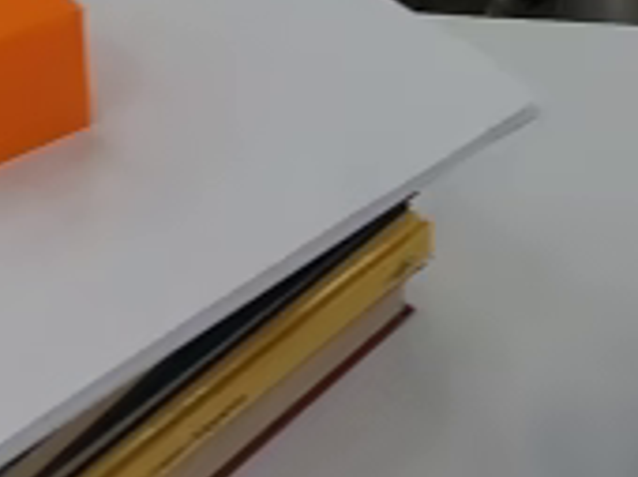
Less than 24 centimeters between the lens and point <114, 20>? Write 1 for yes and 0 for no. 0
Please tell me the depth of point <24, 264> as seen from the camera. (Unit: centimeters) 34.6 centimeters
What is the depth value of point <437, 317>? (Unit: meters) 0.564 meters
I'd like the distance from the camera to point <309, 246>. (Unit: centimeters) 36.4 centimeters
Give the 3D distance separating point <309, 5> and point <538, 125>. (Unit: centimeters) 26.0 centimeters
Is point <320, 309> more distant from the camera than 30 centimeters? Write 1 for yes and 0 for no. 1
